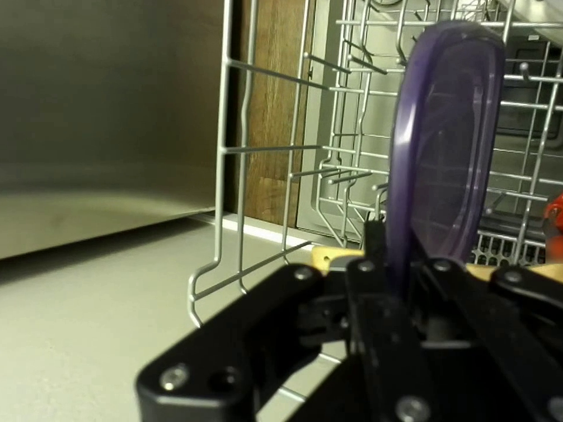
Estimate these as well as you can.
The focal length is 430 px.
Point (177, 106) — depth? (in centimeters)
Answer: About 88.4 cm.
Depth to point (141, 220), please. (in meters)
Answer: About 0.869 m.
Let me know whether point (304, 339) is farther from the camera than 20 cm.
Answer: No.
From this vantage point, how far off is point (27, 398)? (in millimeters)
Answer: About 440 mm.
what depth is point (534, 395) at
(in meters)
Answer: About 0.070 m.
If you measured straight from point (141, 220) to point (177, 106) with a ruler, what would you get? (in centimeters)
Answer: About 23.9 cm.
